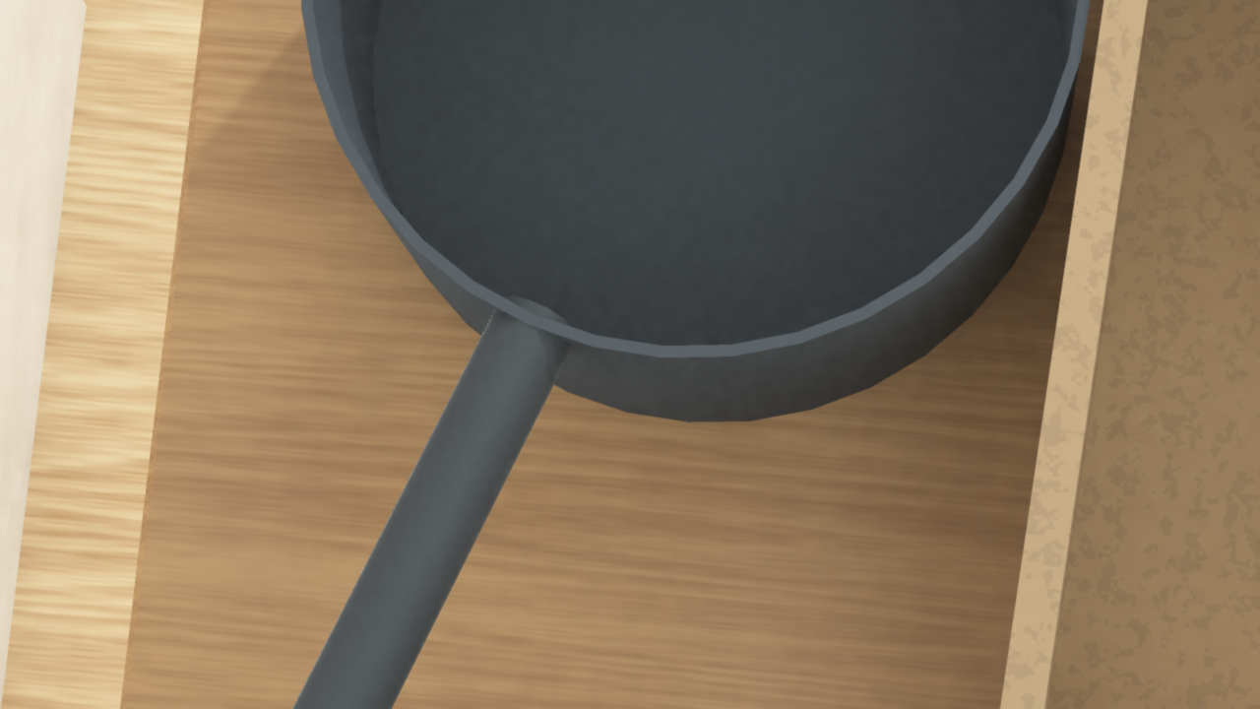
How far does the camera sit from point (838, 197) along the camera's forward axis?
148.5 centimetres

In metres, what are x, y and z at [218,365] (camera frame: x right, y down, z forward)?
(-0.112, 0.003, 1.492)

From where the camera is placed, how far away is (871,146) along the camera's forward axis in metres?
1.487

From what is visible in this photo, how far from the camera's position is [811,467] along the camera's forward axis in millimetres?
1477

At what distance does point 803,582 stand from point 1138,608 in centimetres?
9.0

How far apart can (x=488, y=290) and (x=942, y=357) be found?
0.528 ft

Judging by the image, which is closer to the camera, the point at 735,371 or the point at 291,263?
the point at 735,371

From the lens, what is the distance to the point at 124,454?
2.300m

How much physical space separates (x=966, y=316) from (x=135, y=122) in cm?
90.7

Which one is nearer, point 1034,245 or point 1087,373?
point 1087,373

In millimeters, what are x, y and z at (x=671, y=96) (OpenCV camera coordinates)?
(11, -70, 1493)

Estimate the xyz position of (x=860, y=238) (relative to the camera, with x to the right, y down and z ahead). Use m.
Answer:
(0.062, -0.031, 1.483)

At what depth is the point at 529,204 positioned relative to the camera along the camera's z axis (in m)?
1.491

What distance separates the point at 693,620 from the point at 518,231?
0.381 feet

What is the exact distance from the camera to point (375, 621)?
4.411 ft

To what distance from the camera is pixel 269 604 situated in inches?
58.26

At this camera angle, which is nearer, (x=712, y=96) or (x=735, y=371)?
(x=735, y=371)

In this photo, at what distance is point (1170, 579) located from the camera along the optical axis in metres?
1.462

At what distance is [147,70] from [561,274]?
34.19 inches

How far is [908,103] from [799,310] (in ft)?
0.210

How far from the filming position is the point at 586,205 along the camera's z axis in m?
1.489
